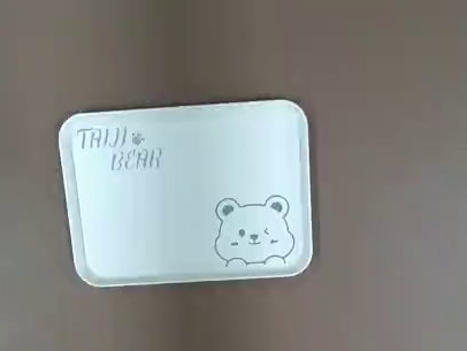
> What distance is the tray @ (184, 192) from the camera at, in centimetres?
56.4 centimetres.
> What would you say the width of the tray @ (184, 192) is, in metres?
0.312 metres.
